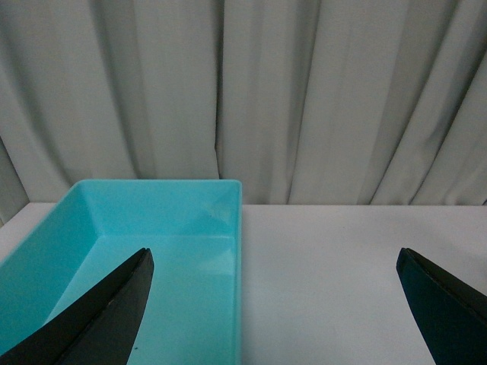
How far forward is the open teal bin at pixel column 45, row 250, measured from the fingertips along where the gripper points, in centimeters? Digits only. 20.5
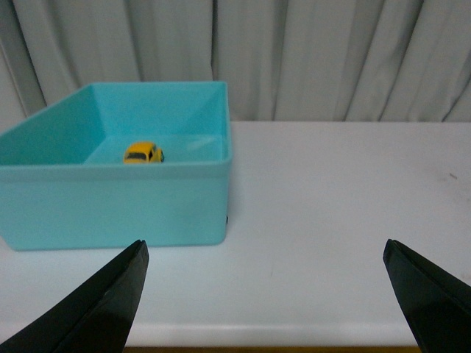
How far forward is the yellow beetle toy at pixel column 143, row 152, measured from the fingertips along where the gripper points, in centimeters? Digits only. 33.4
